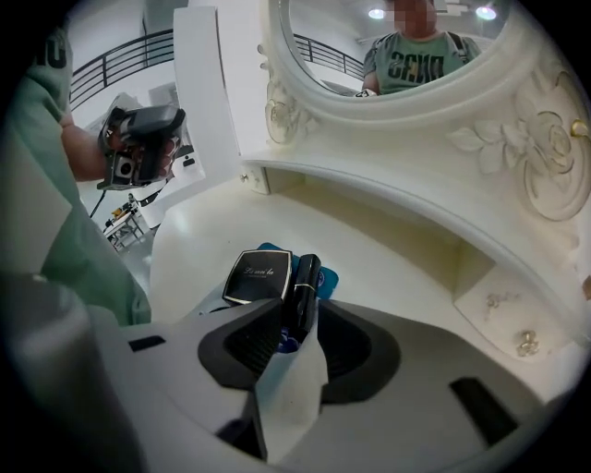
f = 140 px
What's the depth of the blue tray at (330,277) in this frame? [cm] About 14.6 cm.
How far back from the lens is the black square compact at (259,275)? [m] About 0.133 m.
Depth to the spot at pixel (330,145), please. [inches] About 10.2 in.
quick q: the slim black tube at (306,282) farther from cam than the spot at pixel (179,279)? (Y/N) N.
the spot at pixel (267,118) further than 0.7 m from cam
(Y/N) N.
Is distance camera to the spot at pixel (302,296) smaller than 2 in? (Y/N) N.
